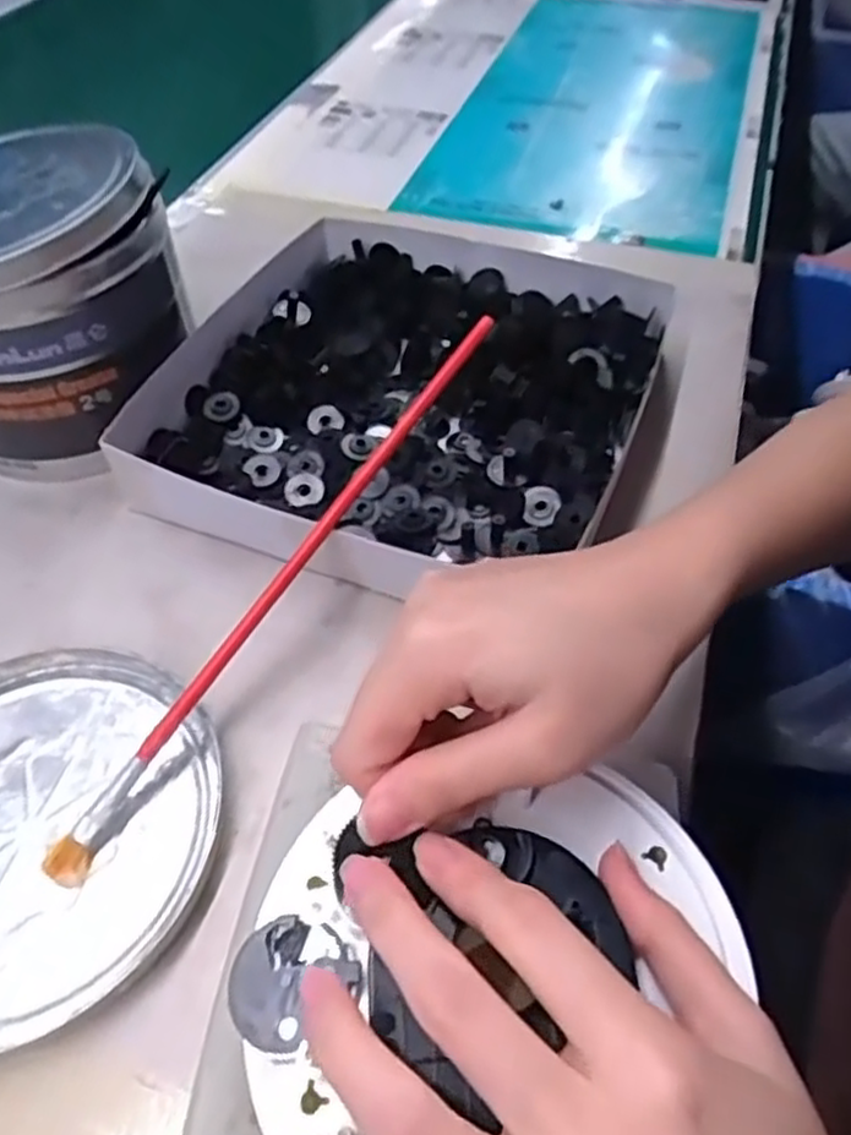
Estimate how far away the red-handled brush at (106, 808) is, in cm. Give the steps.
Opposite edges: (495, 322), (48, 877)
True span across the line of sight ≈ 26.2 cm
Span in pixels = √((495 - 48)² + (877 - 322)²) = 713 px
Focal length ≈ 810 px
Distance from the camera = focal length × true span / span in pixels = 810 × 26.2 / 713 = 29.8 cm
